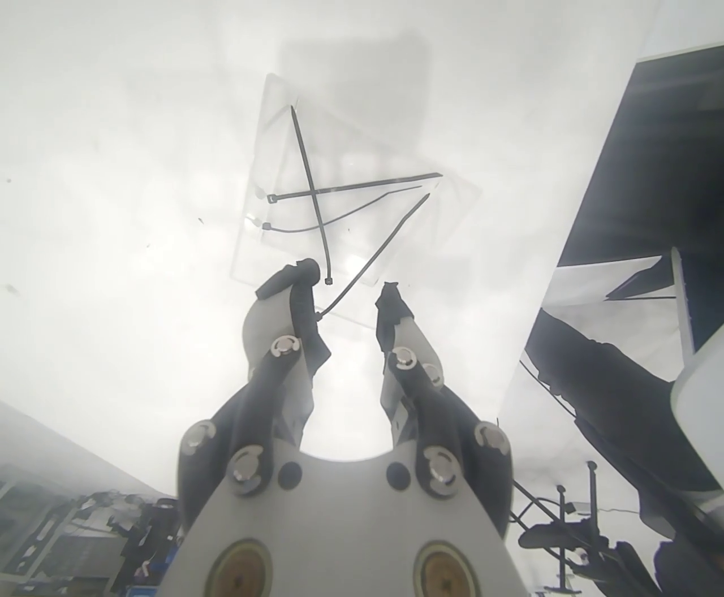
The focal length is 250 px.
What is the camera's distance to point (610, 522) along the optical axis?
8.159ft

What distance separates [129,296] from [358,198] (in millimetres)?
203

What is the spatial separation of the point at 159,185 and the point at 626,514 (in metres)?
4.113

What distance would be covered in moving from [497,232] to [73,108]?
0.806ft

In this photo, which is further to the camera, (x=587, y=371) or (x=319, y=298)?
(x=587, y=371)

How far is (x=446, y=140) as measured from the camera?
0.131m

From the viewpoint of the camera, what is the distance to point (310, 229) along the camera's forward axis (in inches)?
6.51

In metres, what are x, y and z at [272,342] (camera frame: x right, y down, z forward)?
(-0.029, 0.018, 0.097)

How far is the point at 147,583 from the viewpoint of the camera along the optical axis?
302.4 cm

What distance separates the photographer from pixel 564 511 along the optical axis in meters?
2.157

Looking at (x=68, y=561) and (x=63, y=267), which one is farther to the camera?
(x=68, y=561)

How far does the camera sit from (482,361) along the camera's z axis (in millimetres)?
233

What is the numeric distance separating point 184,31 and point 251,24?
0.031 m

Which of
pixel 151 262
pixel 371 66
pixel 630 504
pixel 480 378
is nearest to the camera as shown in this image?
pixel 371 66

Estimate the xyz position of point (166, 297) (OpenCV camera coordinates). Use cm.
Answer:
(-14.9, 0.1, 20.6)

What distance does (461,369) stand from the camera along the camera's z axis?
241 millimetres

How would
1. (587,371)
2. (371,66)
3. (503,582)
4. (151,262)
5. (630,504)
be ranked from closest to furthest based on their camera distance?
(503,582)
(371,66)
(151,262)
(587,371)
(630,504)

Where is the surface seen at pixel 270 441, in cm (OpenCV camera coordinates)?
(-2.0, 3.7, 6.5)

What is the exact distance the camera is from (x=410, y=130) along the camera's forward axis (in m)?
0.130

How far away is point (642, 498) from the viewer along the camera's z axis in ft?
2.112

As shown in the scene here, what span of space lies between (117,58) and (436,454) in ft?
0.679

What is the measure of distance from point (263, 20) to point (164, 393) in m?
0.345

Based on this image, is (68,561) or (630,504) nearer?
(630,504)
